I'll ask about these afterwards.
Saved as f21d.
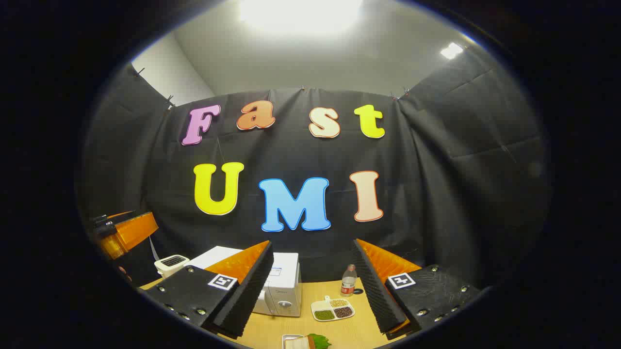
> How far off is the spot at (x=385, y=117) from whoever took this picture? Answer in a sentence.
The image puts the spot at (x=385, y=117) at a depth of 0.875 meters.
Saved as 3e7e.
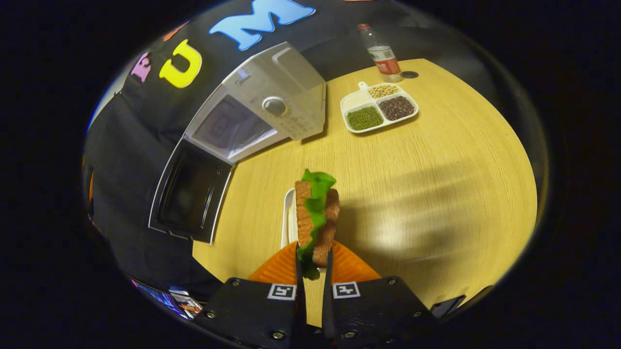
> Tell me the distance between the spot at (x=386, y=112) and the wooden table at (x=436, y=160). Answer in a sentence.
The wooden table at (x=436, y=160) lies at a distance from the spot at (x=386, y=112) of about 0.147 meters.
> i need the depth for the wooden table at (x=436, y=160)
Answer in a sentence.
The wooden table at (x=436, y=160) has a depth from the camera of 0.180 meters.
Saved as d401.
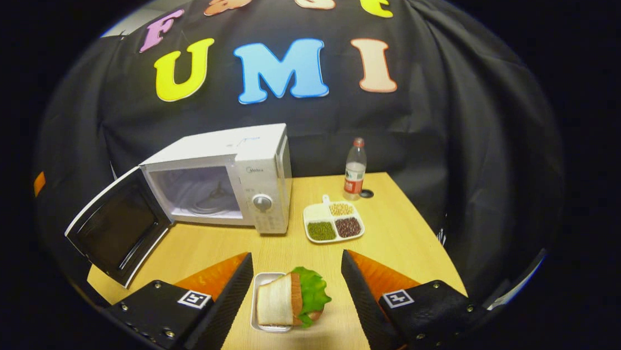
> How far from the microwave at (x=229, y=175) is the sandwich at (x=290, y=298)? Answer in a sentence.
distance from the sandwich at (x=290, y=298) to the microwave at (x=229, y=175) is roughly 0.308 meters
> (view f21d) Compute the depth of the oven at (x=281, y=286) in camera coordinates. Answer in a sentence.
The range from the camera to the oven at (x=281, y=286) is 0.349 meters.
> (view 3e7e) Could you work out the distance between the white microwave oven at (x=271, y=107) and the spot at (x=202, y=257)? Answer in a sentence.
The distance of the white microwave oven at (x=271, y=107) from the spot at (x=202, y=257) is about 0.772 meters.
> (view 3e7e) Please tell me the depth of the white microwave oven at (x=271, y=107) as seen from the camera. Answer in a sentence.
The white microwave oven at (x=271, y=107) lies at roughly 0.253 meters from the camera.
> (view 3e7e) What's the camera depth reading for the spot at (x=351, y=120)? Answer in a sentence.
The estimated depth of the spot at (x=351, y=120) from the camera is 0.300 meters.
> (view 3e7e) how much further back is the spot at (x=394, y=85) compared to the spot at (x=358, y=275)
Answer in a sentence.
Depth-wise, the spot at (x=394, y=85) exceeds the spot at (x=358, y=275) by 0.186 meters.
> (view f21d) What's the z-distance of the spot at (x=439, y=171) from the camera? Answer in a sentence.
The spot at (x=439, y=171) lies at roughly 0.639 meters from the camera.
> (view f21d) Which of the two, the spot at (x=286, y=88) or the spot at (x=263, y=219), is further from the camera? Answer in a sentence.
Measured from the camera, the farther of the spot at (x=286, y=88) and the spot at (x=263, y=219) is the spot at (x=286, y=88).
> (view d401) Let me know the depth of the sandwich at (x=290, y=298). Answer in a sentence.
From where the picture was taken, the sandwich at (x=290, y=298) is about 0.193 meters away.
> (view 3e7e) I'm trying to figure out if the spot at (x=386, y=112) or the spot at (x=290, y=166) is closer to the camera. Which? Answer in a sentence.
When the spot at (x=386, y=112) and the spot at (x=290, y=166) are compared by distance to the camera, the closer is the spot at (x=386, y=112).
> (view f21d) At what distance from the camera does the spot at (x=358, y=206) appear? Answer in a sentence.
The camera depth at the spot at (x=358, y=206) is 0.776 meters.
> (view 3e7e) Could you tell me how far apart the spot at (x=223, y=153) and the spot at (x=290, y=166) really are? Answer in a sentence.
A straight line from the spot at (x=223, y=153) to the spot at (x=290, y=166) would be 0.320 meters long.
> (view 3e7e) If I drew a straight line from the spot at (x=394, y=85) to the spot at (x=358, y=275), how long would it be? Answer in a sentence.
The vector from the spot at (x=394, y=85) to the spot at (x=358, y=275) has a length of 0.404 meters.
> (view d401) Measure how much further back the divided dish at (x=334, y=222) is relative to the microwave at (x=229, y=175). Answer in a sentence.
Depth-wise, the divided dish at (x=334, y=222) exceeds the microwave at (x=229, y=175) by 0.107 meters.
